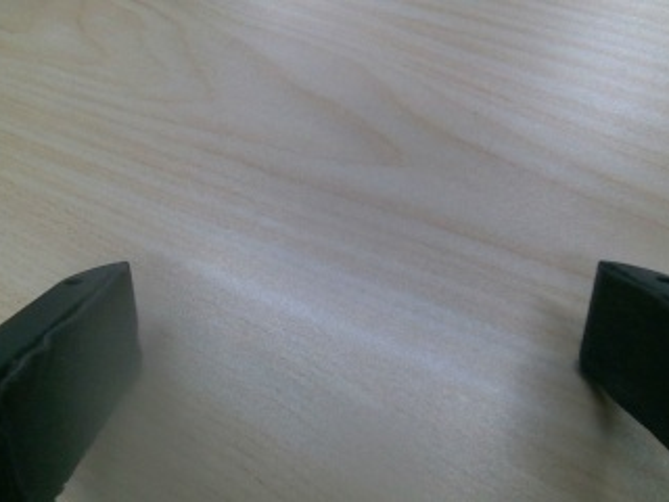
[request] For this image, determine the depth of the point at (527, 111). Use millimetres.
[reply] 146
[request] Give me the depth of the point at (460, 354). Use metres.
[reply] 0.113
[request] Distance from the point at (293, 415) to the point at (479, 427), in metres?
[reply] 0.043
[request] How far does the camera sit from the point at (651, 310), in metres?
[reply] 0.077
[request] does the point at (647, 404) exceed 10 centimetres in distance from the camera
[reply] no
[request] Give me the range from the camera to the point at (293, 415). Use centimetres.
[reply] 10.7
